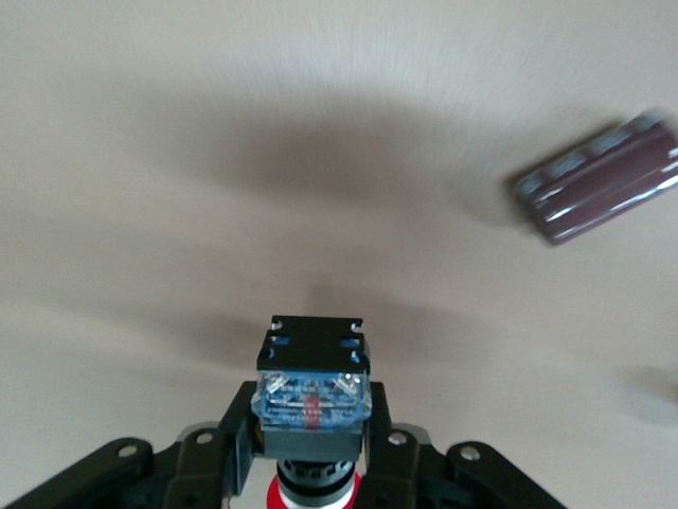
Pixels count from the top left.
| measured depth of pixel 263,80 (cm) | 15.6 |
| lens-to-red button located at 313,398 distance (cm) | 12.9 |
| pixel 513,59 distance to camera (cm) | 15.0 |
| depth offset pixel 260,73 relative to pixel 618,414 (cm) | -4.9 |
